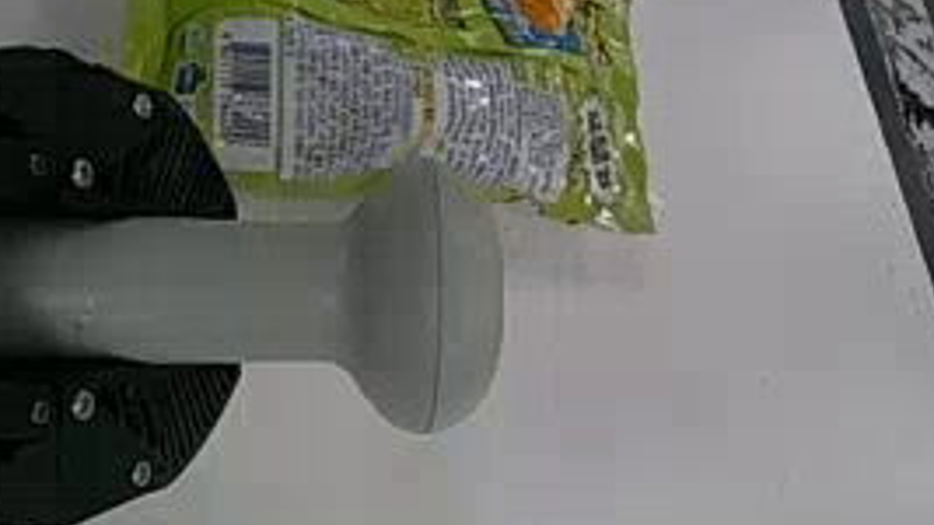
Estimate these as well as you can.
### Would the white label at (x=246, y=68) make it through a 3 centimeters-wide passage? Reply YES or NO.
YES

### How big is the white label at (x=246, y=68) along its longest side?
approximately 5.3 centimeters

### Depth estimate for the white label at (x=246, y=68), please.
approximately 26.4 centimeters

